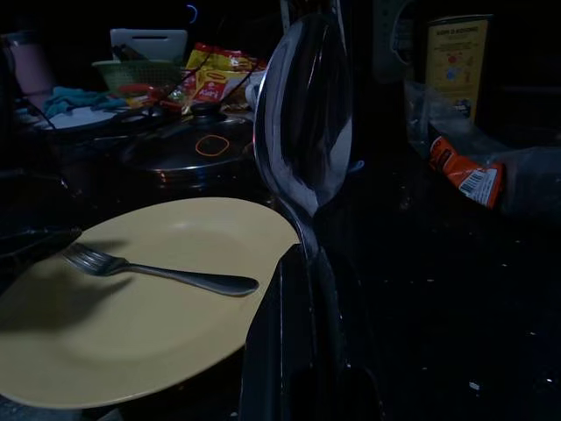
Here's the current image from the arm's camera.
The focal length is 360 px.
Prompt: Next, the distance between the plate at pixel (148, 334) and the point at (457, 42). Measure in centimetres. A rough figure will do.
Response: About 45 cm.

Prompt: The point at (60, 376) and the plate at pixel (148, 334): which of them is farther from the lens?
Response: The plate at pixel (148, 334).

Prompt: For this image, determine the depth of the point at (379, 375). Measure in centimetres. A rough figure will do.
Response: About 6 cm.

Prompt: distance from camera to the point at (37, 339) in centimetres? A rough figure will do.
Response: About 21 cm.

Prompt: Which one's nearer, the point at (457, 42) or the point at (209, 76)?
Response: The point at (457, 42).

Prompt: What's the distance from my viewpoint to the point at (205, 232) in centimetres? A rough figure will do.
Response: About 31 cm.

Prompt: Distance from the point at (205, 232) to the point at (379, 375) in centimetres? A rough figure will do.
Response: About 26 cm.

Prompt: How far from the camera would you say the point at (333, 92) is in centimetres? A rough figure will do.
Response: About 12 cm.

